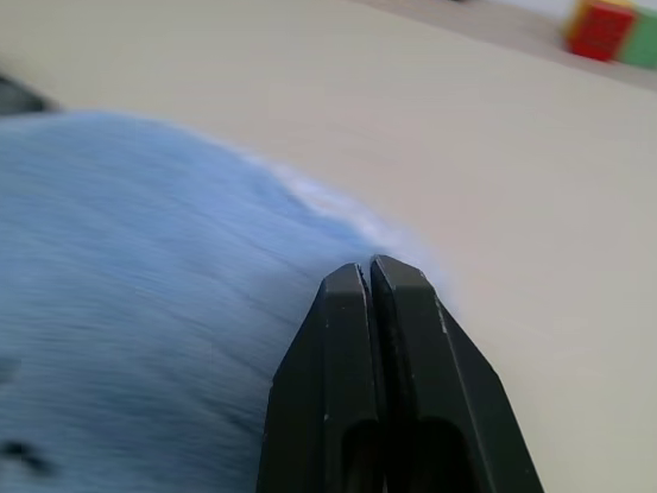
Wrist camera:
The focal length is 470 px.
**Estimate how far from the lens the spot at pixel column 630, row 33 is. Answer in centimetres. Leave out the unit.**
39.8

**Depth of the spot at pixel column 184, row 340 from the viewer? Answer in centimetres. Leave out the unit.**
8.7

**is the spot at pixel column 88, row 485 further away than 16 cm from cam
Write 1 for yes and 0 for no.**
0

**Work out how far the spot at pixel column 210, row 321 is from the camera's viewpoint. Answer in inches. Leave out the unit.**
3.6

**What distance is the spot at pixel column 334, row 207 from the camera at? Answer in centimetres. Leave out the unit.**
12.4

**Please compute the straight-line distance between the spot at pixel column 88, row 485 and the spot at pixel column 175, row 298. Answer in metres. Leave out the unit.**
0.036

